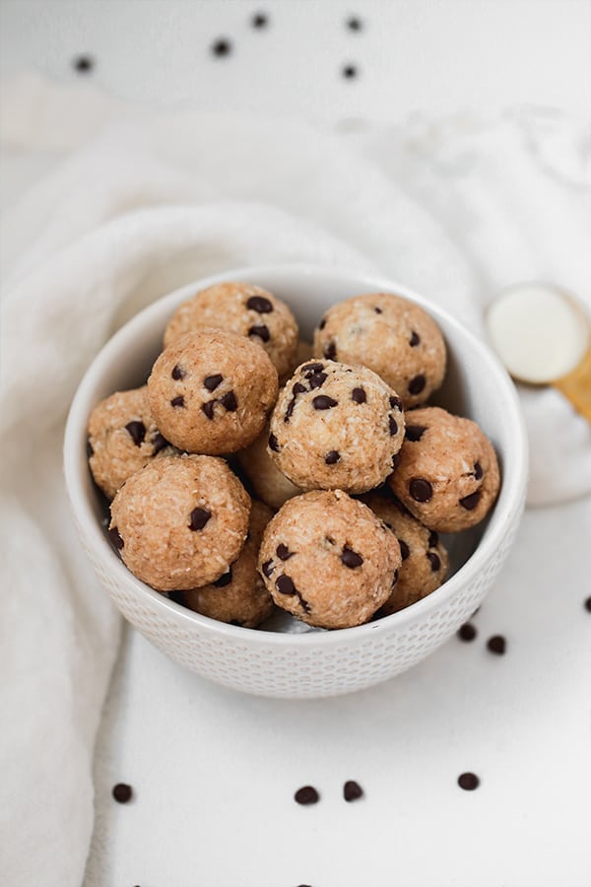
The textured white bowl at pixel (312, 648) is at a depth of 0.436 metres.
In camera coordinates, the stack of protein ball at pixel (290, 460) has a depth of 0.442 metres.
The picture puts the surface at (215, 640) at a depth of 0.442 metres.
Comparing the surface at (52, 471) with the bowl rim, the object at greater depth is the surface at (52, 471).
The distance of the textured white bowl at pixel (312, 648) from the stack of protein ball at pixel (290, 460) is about 0.055 metres.
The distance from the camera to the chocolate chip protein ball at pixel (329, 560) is 0.427 metres.
